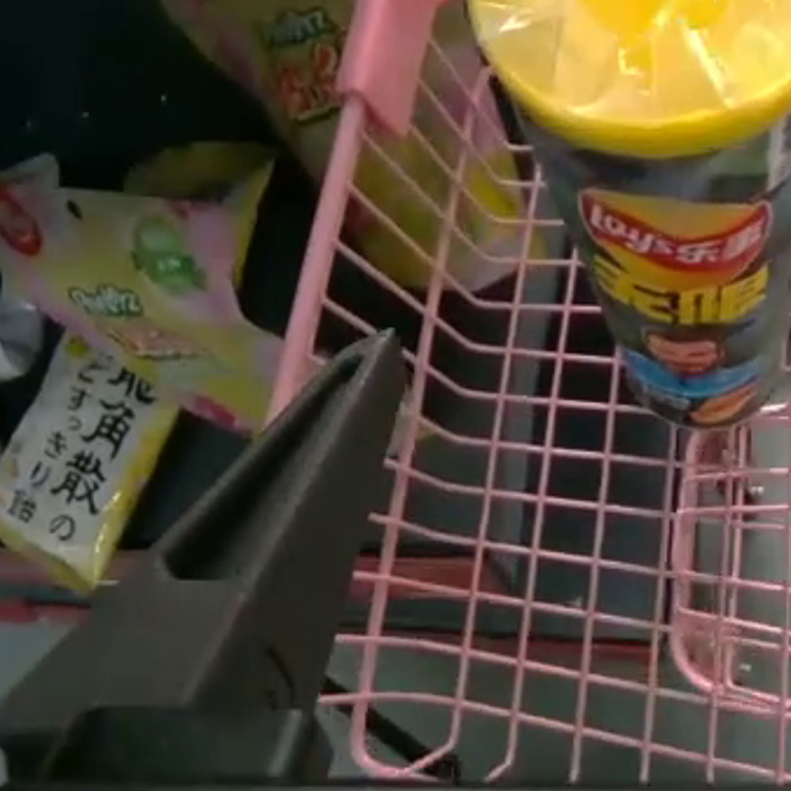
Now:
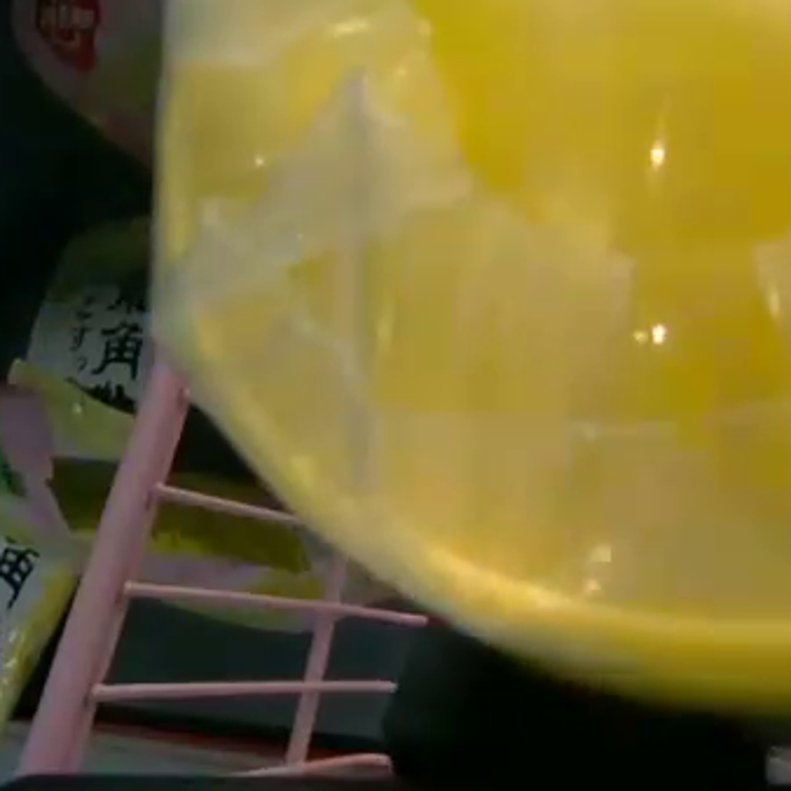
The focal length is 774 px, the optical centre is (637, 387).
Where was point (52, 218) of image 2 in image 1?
[117, 151]
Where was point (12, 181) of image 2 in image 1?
[89, 115]
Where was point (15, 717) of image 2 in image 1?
[120, 545]
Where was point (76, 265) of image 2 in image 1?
[140, 190]
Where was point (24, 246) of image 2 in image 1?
[88, 178]
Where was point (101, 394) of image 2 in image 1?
hidden
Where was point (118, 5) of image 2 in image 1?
out of view
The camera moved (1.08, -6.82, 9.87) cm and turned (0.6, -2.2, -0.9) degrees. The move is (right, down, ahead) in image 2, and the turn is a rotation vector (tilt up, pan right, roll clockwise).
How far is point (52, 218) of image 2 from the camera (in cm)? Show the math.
Same point in image 1: (117, 151)
Lens distortion: small
Corrected for the turn = (117, 151) rotated by (-0.6, 2.2, 0.9) degrees = (164, 158)
Shift in x = 164 − 52 = 112 px
Pixels from centre = 164 − 637 = -473 px
Depth = (focal length × move right − pixels from centre × move ahead) / shift = (774 × 1.08 − (-473) × 9.87) / 112 = (835.92 − (-4668.51)) / 112 = 5504.43 / 112 = 49.1 cm
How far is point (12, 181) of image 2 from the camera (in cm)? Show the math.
Same point in image 1: (89, 115)
Lens distortion: small
Corrected for the turn = (89, 115) rotated by (-0.6, 2.2, 0.9) degrees = (138, 123)
Shift in x = 138 − 12 = 126 px
Pixels from centre = 138 − 637 = -499 px
Depth = (focal length × move right − pixels from centre × move ahead) / shift = (774 × 1.08 − (-499) × 9.87) / 126 = (835.92 − (-4925.13)) / 126 = 5761.05 / 126 = 45.7 cm
